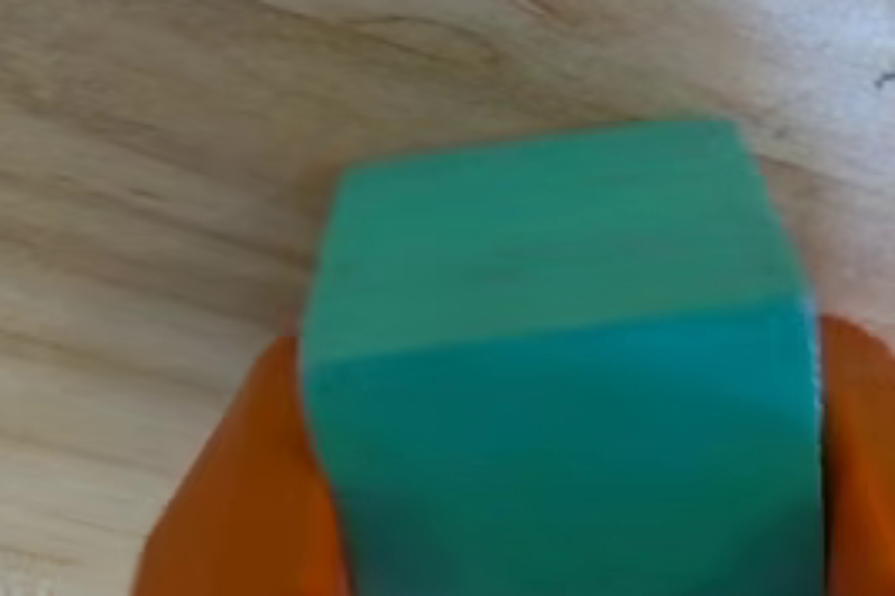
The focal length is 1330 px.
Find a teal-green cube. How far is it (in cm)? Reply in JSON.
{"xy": [563, 351], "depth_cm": 10.4}
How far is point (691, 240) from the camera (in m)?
0.112
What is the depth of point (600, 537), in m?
0.112
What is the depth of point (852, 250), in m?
0.143
